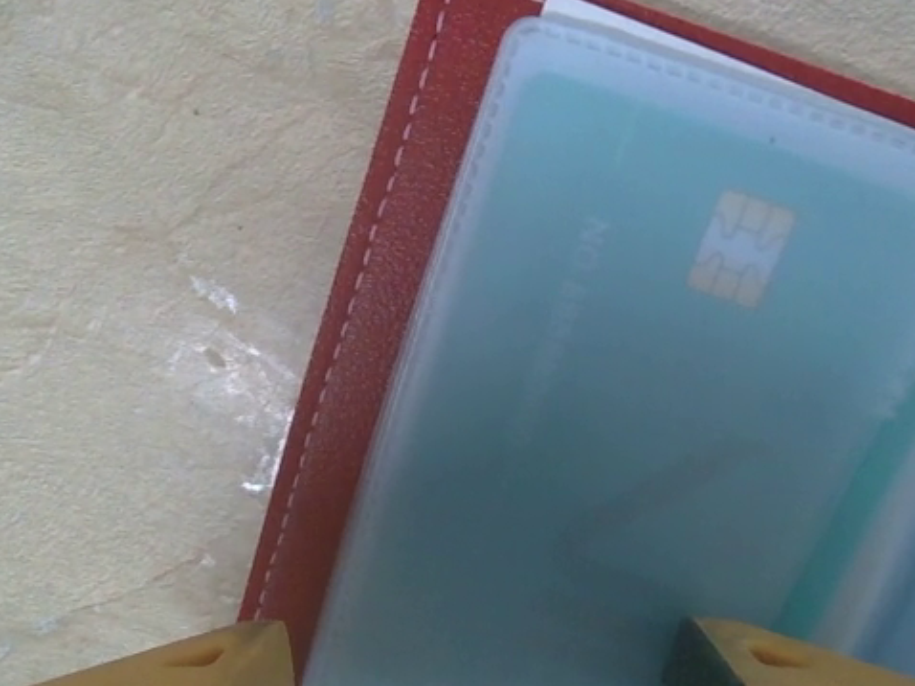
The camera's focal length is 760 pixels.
To be in the horizontal centre of the wrist-camera image, the teal credit card seen at (697, 407) would need to be nudged to the left.
As seen in the photo, from the red card holder seen at (376, 292) the gripper is off to the right.
Considering only the image's vertical axis, the way the red card holder seen at (376, 292) lies from the teal credit card seen at (697, 407) is up.
